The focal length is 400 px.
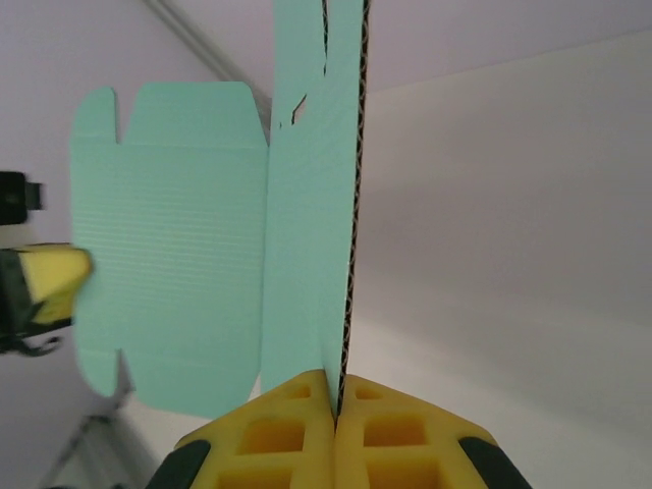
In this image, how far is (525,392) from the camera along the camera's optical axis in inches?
12.81

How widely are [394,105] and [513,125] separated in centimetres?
22.7

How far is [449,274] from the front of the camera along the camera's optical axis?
1.404ft

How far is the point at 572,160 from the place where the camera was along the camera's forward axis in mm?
410

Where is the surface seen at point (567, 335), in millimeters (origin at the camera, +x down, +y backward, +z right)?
(77, -328, 199)

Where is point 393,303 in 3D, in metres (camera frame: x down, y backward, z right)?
(0.068, -0.453, 0.074)

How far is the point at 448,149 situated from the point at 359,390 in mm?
498

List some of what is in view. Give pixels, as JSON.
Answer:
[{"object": "flat teal paper box", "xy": [173, 234]}]

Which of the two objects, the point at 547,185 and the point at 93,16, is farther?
the point at 93,16

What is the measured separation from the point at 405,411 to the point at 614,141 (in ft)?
1.445

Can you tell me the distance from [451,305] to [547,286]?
0.090 metres

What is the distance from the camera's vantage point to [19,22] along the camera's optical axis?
610 millimetres

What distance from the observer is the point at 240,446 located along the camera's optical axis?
0.064 metres

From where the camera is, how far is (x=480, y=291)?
15.59 inches

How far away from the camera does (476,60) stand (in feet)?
1.855

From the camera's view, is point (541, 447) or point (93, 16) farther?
point (93, 16)

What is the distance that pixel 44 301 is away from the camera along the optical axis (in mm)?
236

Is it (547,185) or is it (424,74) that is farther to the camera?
(424,74)
